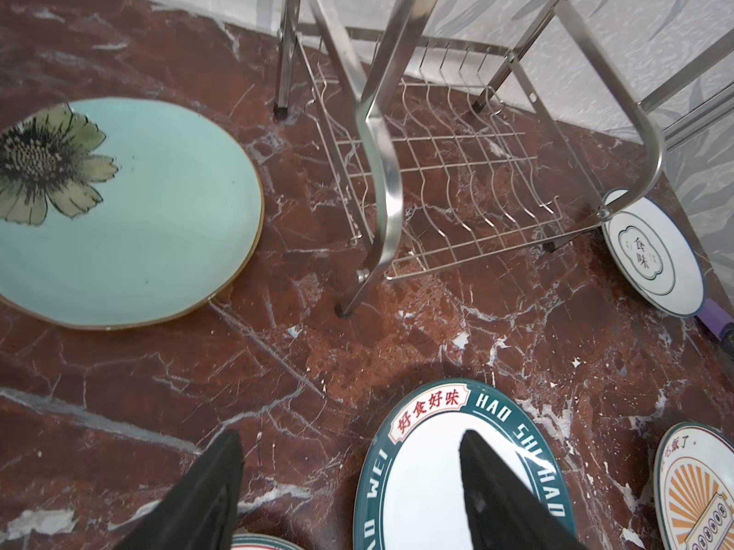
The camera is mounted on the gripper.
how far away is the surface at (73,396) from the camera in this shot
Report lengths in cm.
20.3 cm
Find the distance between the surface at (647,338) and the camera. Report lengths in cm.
43.8 cm
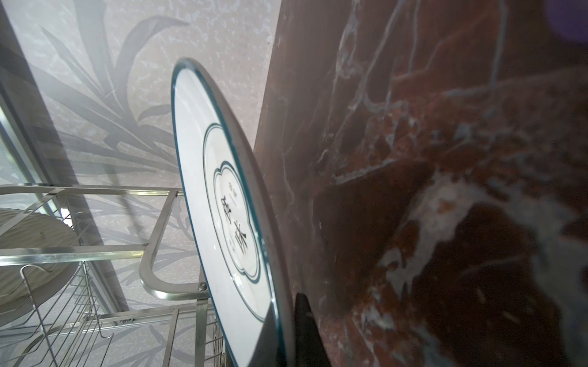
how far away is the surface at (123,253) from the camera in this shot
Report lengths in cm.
25.7 cm
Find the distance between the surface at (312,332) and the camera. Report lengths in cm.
6.9 cm
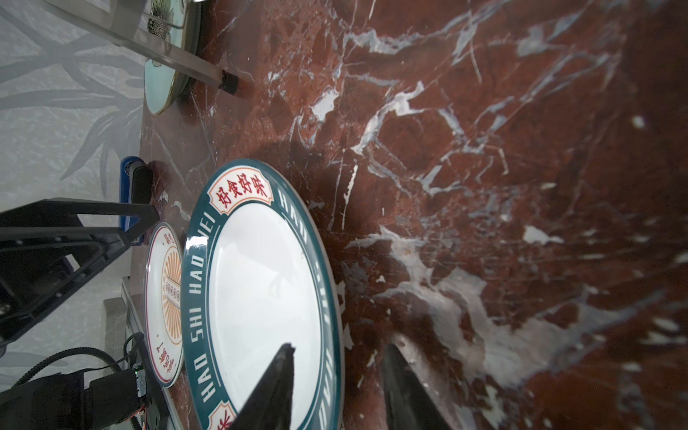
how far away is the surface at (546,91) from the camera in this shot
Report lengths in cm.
7.8 cm
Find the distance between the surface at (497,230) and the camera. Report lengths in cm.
8.6 cm
